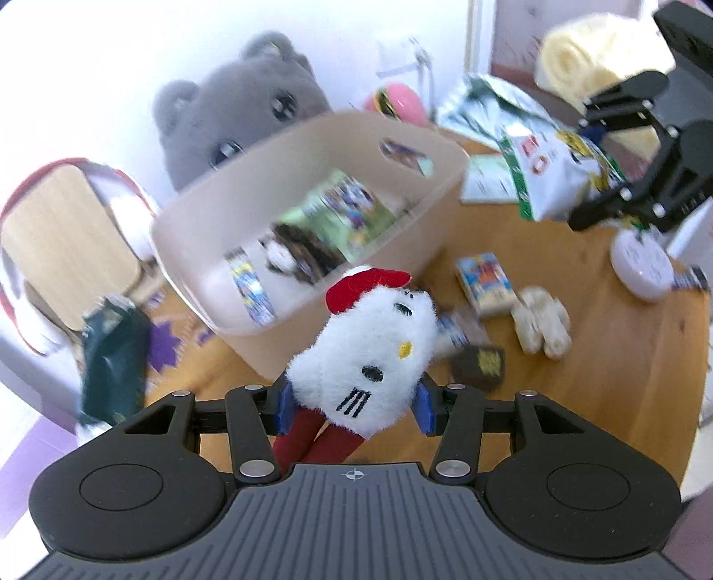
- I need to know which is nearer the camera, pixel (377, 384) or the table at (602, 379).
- Pixel (377, 384)
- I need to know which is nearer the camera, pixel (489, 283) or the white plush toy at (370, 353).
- The white plush toy at (370, 353)
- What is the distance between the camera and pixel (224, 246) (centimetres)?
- 37.1 cm
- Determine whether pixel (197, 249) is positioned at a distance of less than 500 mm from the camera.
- Yes
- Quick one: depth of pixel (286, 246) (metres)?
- 0.337 m
